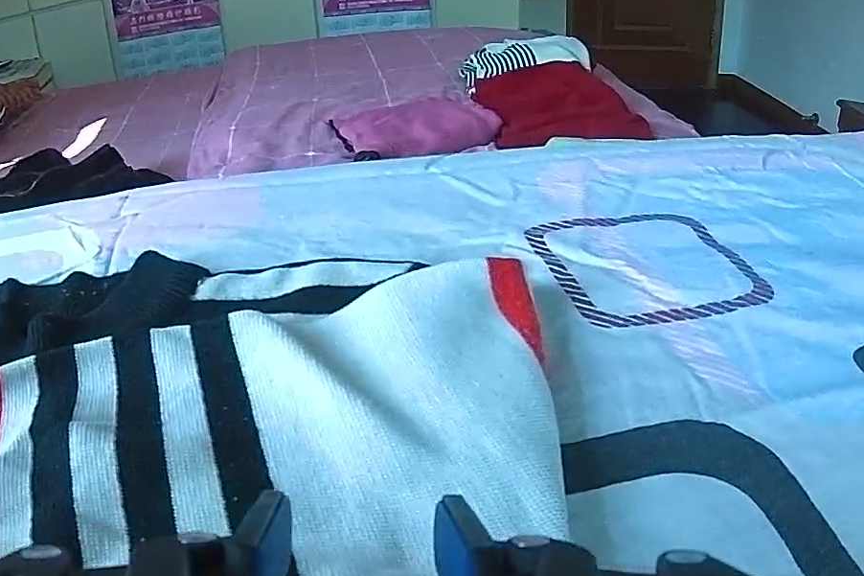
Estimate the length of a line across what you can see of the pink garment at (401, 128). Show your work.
Physical size ≈ 26.9 cm
Edge pixels: (342, 134), (498, 119)
Apparent size = √((498 - 342)² + (134 - 119)²) = 157 px
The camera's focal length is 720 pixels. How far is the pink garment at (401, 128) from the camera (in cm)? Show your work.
Depth = focal length × physical size / apparent size = 720 × 26.9 / 157 = 123.4 cm
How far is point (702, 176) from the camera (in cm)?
45.7
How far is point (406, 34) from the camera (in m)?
1.932
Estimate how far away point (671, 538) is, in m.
0.228
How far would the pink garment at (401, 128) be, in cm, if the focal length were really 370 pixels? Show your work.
Depth = focal length × physical size / apparent size = 370 × 26.9 / 157 = 63.4 cm
